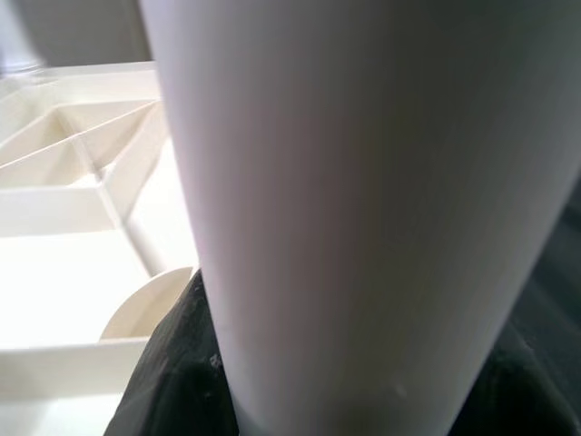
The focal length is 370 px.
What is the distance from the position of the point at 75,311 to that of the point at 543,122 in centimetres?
18.7

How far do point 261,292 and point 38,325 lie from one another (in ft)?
0.50

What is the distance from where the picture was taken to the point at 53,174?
27.9cm

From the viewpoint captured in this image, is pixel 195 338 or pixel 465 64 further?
pixel 195 338

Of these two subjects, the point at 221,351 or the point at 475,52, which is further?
the point at 221,351

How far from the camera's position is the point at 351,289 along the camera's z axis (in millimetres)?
53

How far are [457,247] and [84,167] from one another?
0.31 m

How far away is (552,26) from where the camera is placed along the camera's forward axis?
3.8cm

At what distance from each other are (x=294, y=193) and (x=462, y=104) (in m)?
0.02

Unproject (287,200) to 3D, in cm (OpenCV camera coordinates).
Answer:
(-0.1, -0.2, 4.7)

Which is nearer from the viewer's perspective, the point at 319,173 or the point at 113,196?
the point at 319,173

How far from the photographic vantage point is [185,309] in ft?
0.22

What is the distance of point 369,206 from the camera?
46mm

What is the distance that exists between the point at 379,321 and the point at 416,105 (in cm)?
3.2

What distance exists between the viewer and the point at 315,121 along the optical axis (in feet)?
0.14

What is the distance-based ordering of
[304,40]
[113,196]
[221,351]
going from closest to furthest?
[304,40] < [221,351] < [113,196]

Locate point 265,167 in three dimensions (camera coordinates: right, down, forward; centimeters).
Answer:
(-0.3, -0.6, 4.5)

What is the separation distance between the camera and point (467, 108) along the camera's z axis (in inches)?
1.59

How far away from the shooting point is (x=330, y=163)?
1.72 inches

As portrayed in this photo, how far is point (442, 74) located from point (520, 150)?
0.01m

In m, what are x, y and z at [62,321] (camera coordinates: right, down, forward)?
(-0.102, 0.048, 0.162)

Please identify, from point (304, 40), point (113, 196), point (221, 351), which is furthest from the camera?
point (113, 196)

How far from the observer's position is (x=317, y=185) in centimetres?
4.5
